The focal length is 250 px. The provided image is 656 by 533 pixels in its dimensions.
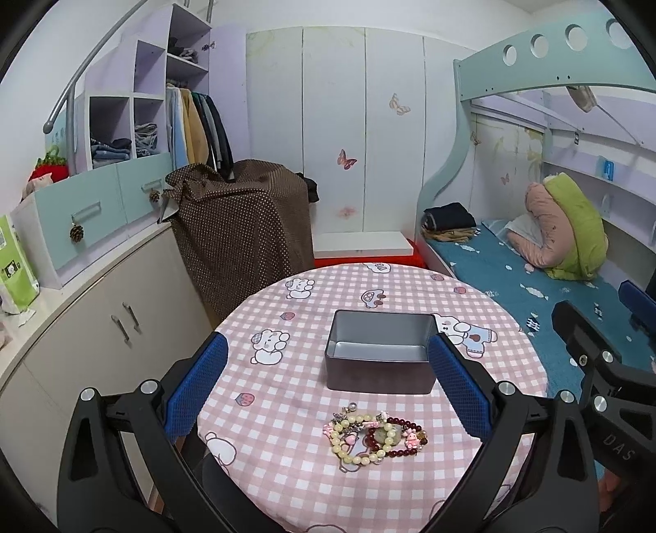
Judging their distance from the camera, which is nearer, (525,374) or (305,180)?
(525,374)

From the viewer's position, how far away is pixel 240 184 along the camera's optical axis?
954 millimetres

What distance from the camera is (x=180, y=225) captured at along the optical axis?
36.01 inches

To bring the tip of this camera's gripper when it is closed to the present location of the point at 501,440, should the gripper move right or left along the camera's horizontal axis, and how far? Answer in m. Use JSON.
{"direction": "right", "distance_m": 0.045}

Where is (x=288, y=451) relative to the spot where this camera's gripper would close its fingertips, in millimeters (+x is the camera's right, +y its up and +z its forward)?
(-46, -177, 94)

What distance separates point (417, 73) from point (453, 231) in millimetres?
1065

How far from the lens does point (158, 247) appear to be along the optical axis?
80.4 centimetres

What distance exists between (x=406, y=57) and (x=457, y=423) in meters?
1.815

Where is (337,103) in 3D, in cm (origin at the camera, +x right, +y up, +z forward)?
(5.7, 98.8, 133.2)

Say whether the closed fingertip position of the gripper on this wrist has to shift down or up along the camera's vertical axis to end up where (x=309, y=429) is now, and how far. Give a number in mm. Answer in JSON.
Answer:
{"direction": "down", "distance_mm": 162}

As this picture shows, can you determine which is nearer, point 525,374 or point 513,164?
point 525,374

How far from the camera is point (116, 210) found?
2.107ft

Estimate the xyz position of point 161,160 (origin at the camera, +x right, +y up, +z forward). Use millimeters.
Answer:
(-740, 456, 868)

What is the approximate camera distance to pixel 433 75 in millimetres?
1197

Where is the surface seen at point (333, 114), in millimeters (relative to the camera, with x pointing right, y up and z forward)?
(34, 926, 1365)

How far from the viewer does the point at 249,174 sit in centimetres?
128.9

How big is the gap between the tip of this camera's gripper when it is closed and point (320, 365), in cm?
24.6

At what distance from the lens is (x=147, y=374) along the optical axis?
0.650 m

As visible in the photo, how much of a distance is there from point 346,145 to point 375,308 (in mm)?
1293

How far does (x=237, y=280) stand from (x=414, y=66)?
5.423 feet

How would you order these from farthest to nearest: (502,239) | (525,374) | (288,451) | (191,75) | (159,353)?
(502,239) → (191,75) → (159,353) → (525,374) → (288,451)

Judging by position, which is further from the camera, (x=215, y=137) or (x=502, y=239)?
(x=502, y=239)

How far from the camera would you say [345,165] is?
1518mm

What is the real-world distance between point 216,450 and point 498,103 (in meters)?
2.113

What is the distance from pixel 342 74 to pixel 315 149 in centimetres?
54.5

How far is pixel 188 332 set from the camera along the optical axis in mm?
973

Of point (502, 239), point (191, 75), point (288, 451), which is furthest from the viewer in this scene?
point (502, 239)
